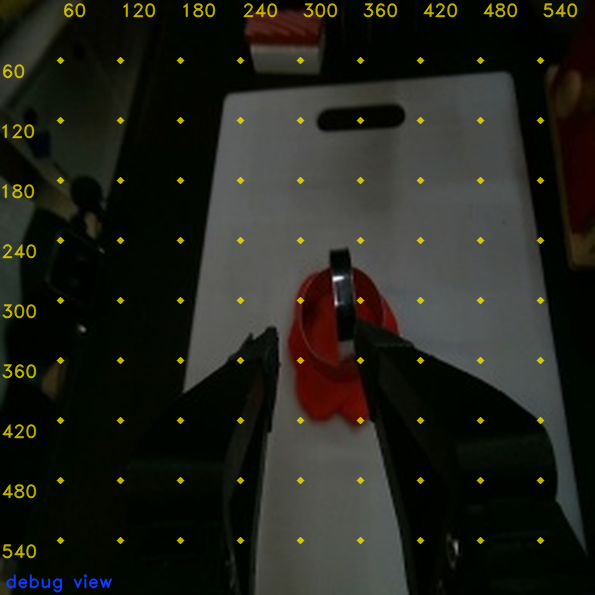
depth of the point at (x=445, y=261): 28.5 cm
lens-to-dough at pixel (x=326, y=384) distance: 25.8 cm
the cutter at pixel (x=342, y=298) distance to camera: 21.1 cm
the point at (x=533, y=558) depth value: 6.3 cm
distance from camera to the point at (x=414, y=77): 34.4 cm
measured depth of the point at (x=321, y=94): 35.5 cm
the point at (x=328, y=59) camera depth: 36.8 cm
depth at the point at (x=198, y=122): 36.8 cm
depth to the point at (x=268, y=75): 37.5 cm
